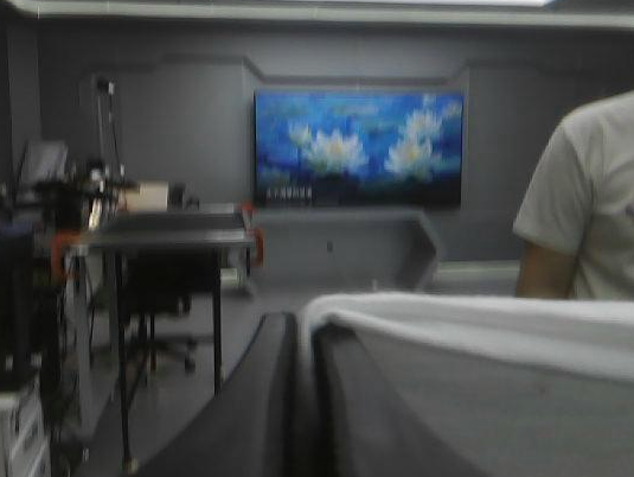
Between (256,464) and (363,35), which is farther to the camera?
(363,35)

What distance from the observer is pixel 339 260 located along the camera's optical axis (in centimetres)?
337.7

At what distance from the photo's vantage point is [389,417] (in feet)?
0.27

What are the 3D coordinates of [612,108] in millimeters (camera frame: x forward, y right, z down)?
(949, 473, -210)

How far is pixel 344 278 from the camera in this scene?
3396mm

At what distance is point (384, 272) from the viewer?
11.274ft

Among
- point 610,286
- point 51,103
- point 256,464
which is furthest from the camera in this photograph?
point 51,103

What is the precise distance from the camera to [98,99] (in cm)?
324.5

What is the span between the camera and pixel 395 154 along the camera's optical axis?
3.47 m

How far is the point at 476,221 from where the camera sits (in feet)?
11.95

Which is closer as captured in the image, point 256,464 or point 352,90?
point 256,464

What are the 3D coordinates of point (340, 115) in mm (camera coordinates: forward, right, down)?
(3384, 139, -718)

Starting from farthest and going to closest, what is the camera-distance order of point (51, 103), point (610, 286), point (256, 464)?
point (51, 103) → point (610, 286) → point (256, 464)

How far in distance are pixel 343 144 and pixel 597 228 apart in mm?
2515

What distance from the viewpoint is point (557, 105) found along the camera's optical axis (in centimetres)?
366.8

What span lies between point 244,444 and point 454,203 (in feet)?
11.84

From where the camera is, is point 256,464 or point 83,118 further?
point 83,118

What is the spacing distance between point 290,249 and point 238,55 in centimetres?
116.3

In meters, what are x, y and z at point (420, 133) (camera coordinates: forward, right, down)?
(3.487, 0.616, -0.629)

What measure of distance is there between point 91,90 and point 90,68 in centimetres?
12.9

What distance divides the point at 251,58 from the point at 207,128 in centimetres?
47.9

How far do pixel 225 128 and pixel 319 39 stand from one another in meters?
0.76

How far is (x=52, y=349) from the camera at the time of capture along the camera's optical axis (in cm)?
187.5
